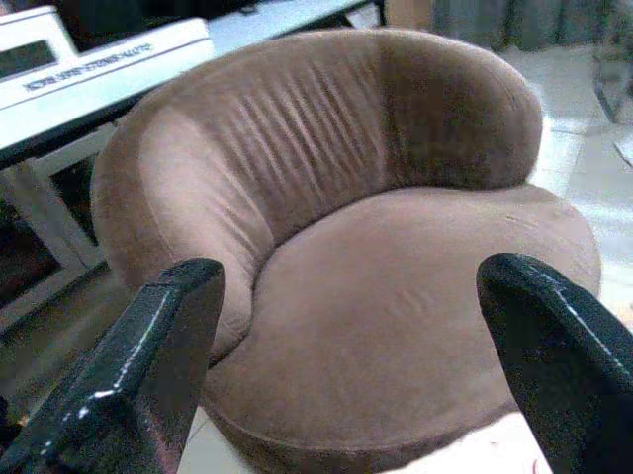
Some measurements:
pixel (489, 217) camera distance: 750 mm.
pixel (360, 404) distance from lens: 525 mm.
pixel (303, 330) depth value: 630 mm.
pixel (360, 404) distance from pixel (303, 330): 150 mm.
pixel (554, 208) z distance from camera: 758 mm.
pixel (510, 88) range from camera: 771 mm.
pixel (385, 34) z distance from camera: 872 mm.
